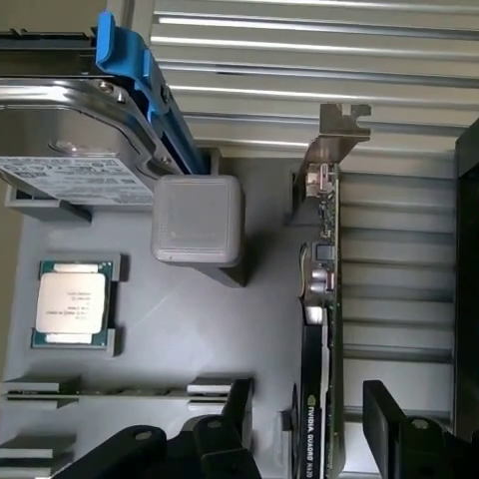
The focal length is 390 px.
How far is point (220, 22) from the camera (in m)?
0.305
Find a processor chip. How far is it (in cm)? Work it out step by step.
Pixel: (72, 298)
Edges: (38, 302), (104, 304)
Size in pixels = sqrt((104 - 38)^2 + (304 - 302)^2) = 66 px
Actual size ≈ 4.2 cm
Distance from the camera = focal length * actual size / size in pixels = 390 * 4.2 / 66 = 24.8 cm
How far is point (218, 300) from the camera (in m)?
0.259
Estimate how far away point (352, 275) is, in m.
0.270
